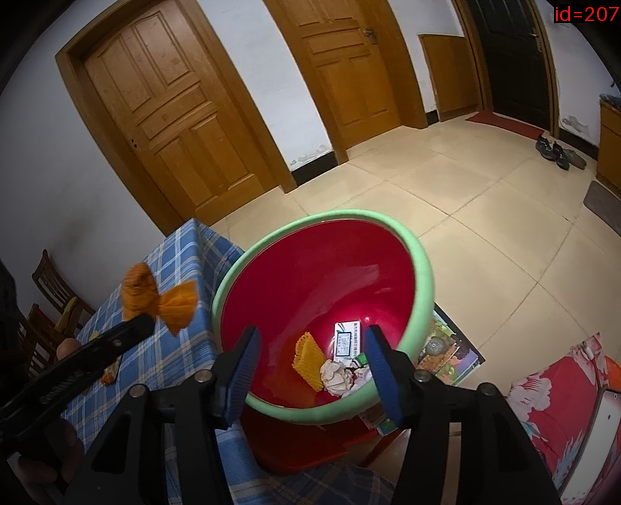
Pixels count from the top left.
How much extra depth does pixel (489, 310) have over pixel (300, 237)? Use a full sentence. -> The depth of pixel (489, 310) exceeds that of pixel (300, 237) by 28 centimetres.
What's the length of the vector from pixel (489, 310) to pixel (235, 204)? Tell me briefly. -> The straight-line distance between pixel (489, 310) and pixel (235, 204) is 175 centimetres.
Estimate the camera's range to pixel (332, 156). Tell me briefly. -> The camera's distance to pixel (332, 156) comes out to 157 centimetres.
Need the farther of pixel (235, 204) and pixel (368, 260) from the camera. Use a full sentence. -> In terms of distance to the camera, between pixel (235, 204) and pixel (368, 260) the larger belongs to pixel (235, 204).
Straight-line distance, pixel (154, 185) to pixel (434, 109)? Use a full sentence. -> In the real scene, pixel (154, 185) and pixel (434, 109) are separated by 241 centimetres, point to point.
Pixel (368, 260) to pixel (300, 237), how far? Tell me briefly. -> As the crow flies, pixel (368, 260) to pixel (300, 237) is 10 centimetres.
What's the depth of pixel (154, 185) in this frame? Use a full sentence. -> The estimated depth of pixel (154, 185) from the camera is 138 centimetres.
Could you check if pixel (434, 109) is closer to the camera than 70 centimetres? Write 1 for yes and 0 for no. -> 0
